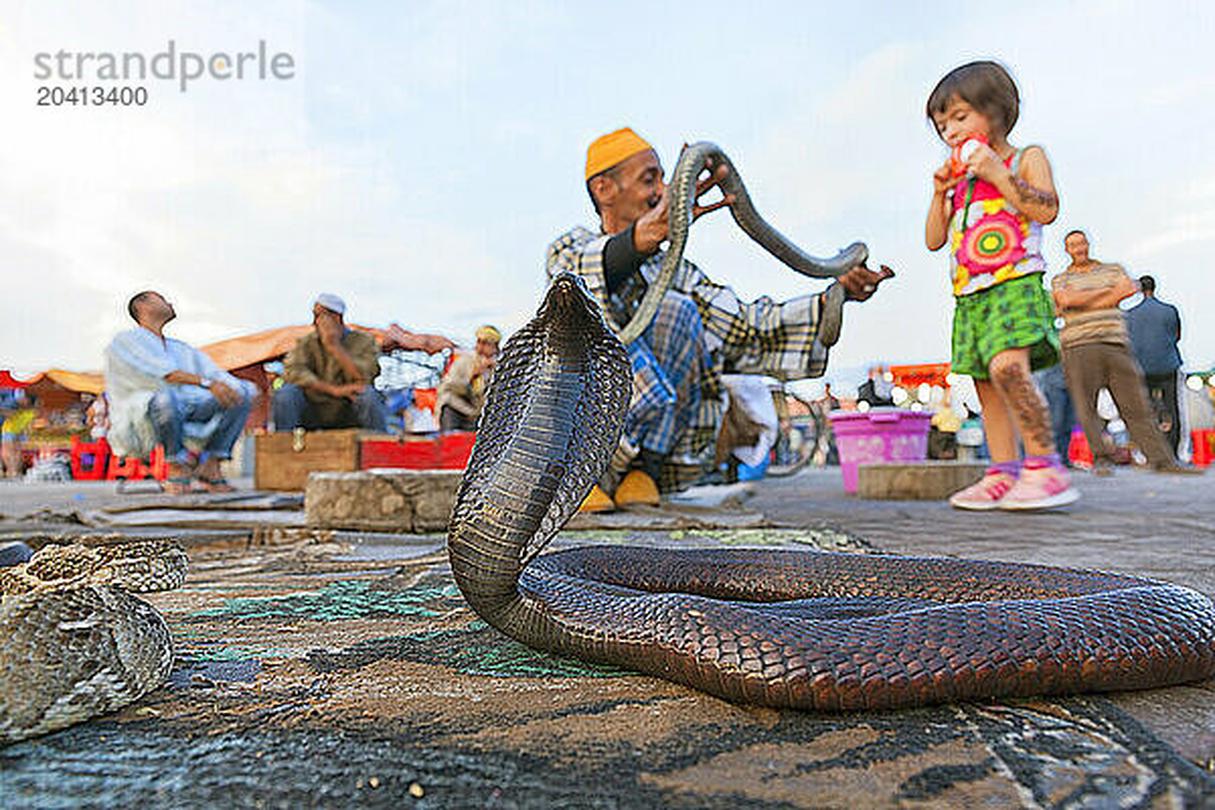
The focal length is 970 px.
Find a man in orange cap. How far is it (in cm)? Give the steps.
Position in the image: (677, 327)
Edge pixels: (628, 128), (709, 464)
Size in the image = √((709 − 628)² + (464 − 128)²) = 346 px
Actual size ≈ 82.7 cm
Depth = focal length × actual size ÷ size in the image = 970 × 82.7 ÷ 346 = 231.8 cm
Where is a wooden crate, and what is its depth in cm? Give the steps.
Position in the image: (302, 456)
Edge pixels: (254, 468), (357, 444)
Size in the image = √((357 − 254)² + (468 − 444)²) = 106 px
Actual size ≈ 34.9 cm
Depth = focal length × actual size ÷ size in the image = 970 × 34.9 ÷ 106 = 319.4 cm
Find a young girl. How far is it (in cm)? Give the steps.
Position in the image: (997, 280)
Edge pixels: (973, 65), (1025, 507)
Size in the image = √((1025 − 973)² + (507 − 65)²) = 445 px
Actual size ≈ 98.3 cm
Depth = focal length × actual size ÷ size in the image = 970 × 98.3 ÷ 445 = 214.3 cm
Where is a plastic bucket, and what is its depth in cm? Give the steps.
Position in the image: (877, 438)
Edge pixels: (837, 446), (928, 426)
Size in the image = √((928 − 837)² + (446 − 426)²) = 93 px
Actual size ≈ 30.8 cm
Depth = focal length × actual size ÷ size in the image = 970 × 30.8 ÷ 93 = 321.2 cm
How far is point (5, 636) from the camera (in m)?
0.912
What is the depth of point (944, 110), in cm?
216.1
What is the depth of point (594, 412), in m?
1.118
